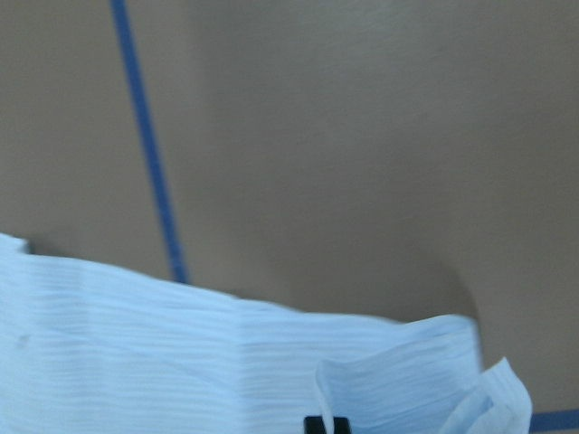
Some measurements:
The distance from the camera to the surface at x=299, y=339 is 24 cm.
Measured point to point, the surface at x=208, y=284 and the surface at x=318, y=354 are 8 cm apart.
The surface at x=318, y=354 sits 23 cm from the camera.
